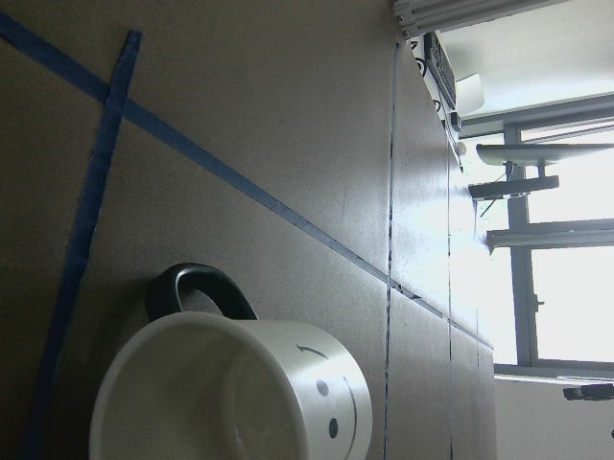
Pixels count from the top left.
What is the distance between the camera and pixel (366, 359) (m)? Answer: 0.450m.
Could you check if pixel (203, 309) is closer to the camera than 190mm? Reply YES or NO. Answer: NO.
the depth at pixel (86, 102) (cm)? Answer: 18.4cm.
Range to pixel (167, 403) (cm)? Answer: 18.7cm.
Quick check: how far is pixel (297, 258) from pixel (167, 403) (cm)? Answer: 16.7cm.
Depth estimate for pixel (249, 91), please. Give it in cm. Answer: 29.3cm.
